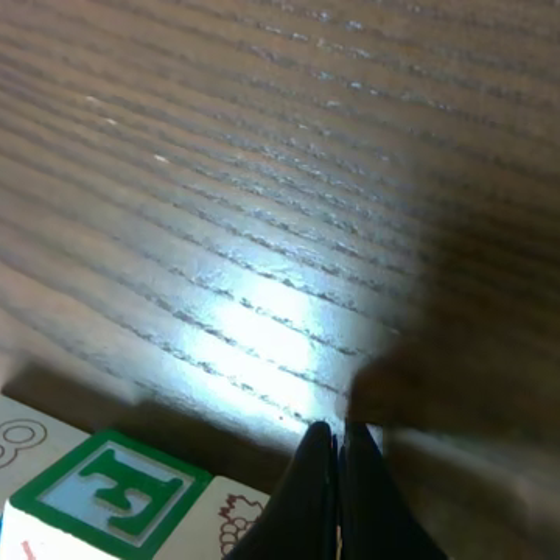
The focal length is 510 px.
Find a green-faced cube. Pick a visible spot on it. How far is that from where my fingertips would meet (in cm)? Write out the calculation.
Where the fingertips would meet: pixel (327, 463), depth ≈ 9.5 cm
Green-faced cube: pixel (106, 503), depth ≈ 9.8 cm
Ahead = object depth - fingertip depth = 9.8 - 9.5 = 0.3 cm
Right of the fingertips ≈ -4.3 cm
Down from the fingertips ≈ 0.9 cm
Straight-line distance = √(ahead² + right² + down²) = √(0.3² + (-4.3)² + 0.9²) = 4.4 cm
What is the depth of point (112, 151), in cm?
10.6
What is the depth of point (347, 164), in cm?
9.6
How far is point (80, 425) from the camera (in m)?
0.121
